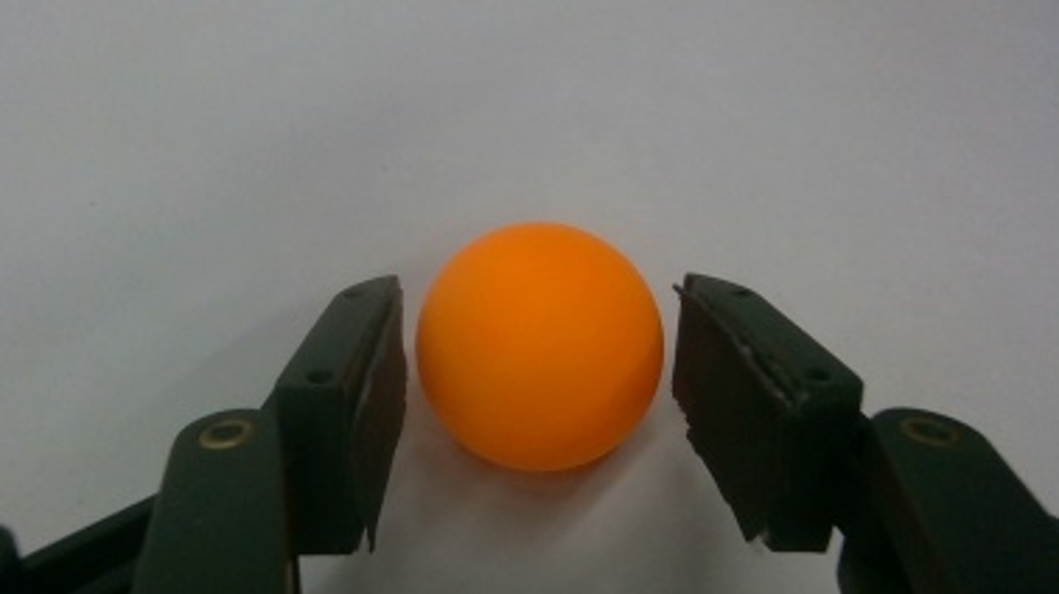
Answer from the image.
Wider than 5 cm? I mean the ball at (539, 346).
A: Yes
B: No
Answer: B
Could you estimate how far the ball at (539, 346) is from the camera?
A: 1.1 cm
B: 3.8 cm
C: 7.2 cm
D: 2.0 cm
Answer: C
